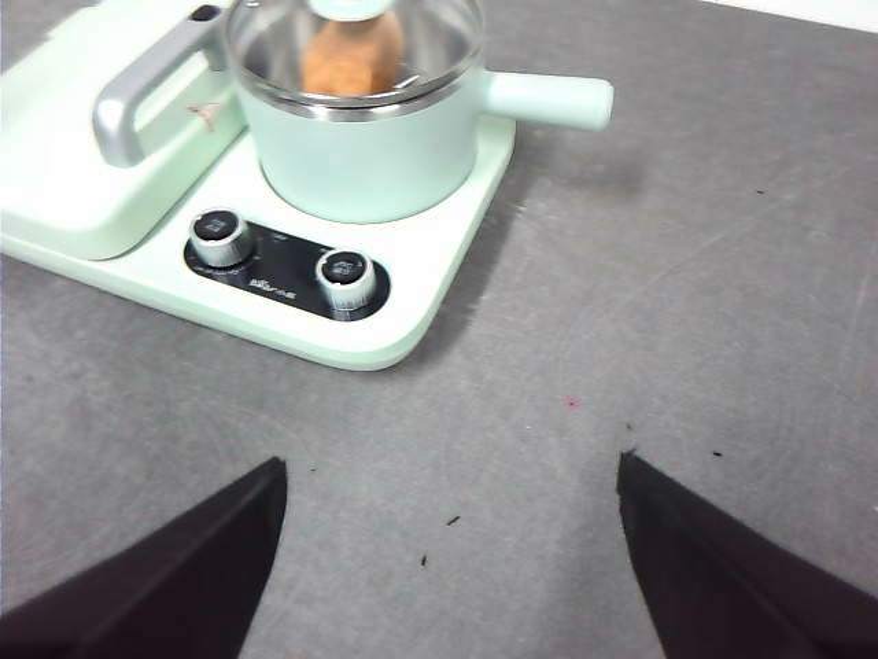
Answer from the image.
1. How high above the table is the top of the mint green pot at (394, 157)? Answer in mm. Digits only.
140
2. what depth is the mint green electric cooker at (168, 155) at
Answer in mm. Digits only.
393
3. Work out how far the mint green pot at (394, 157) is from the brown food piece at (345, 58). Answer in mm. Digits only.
69
